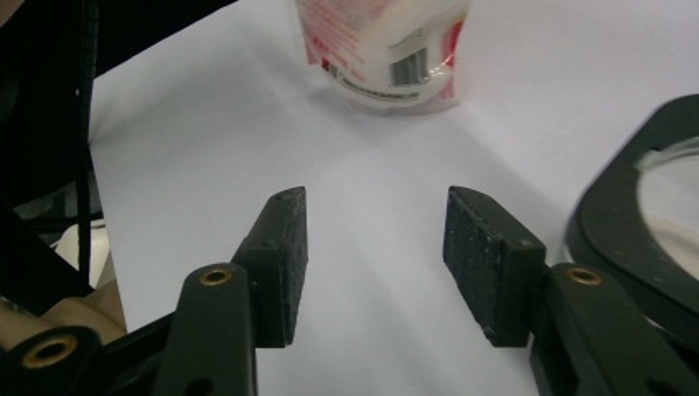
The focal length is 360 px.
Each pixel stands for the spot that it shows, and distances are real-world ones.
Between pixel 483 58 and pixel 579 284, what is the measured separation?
238 mm

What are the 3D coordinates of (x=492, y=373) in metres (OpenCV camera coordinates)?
(0.063, 0.077, 0.156)

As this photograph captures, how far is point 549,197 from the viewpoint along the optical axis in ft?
0.64

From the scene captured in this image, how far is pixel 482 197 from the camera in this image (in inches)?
3.77

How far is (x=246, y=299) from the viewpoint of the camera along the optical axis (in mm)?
63

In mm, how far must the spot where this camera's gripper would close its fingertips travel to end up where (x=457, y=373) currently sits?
95

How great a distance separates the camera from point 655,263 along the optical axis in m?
0.09

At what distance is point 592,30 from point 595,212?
221 millimetres

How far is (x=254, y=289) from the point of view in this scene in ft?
0.24

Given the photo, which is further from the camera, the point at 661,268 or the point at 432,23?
the point at 432,23

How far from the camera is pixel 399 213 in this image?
0.21m

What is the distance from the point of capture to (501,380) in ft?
0.51

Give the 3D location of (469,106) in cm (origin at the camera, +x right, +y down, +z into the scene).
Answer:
(8.1, -6.2, 24.3)

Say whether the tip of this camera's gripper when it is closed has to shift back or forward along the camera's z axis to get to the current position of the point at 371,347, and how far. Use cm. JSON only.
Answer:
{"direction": "forward", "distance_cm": 6.3}

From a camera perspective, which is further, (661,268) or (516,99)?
(516,99)

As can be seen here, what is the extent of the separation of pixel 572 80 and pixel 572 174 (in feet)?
0.25

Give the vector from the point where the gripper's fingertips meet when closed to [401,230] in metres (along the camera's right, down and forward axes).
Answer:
(0.021, 0.012, 0.094)

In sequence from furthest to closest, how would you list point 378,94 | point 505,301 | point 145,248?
point 145,248, point 378,94, point 505,301

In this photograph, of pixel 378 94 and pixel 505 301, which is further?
pixel 378 94

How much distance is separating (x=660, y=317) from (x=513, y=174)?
0.418 ft

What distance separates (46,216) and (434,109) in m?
1.54

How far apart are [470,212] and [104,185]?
1.027 ft

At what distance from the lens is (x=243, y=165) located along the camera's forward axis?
26.6 centimetres

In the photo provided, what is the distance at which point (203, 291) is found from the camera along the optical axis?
0.07 m

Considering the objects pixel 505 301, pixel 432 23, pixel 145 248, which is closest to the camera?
pixel 505 301

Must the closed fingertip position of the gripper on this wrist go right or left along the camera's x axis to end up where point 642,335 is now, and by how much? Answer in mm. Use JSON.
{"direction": "right", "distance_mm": 35}

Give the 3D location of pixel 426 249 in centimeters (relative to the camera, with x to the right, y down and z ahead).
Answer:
(4.2, 2.9, 19.6)
